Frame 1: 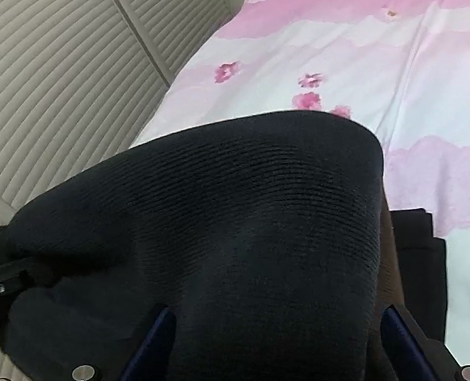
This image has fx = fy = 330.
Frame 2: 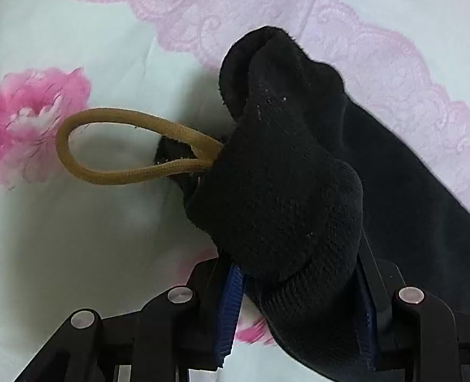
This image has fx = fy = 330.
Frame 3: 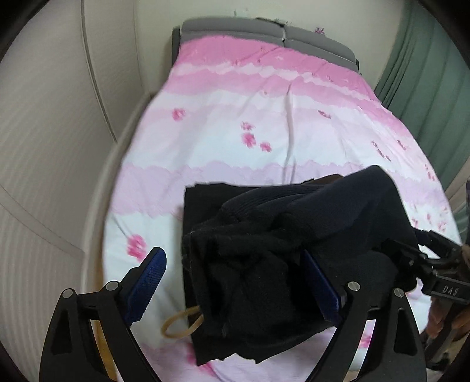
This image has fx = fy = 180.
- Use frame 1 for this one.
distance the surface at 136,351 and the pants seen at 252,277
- 4.2 centimetres
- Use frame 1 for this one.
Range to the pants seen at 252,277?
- 9.7 centimetres
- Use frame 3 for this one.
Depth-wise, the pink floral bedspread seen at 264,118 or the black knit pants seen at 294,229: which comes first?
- the black knit pants
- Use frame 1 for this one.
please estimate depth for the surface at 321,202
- 10.7 centimetres
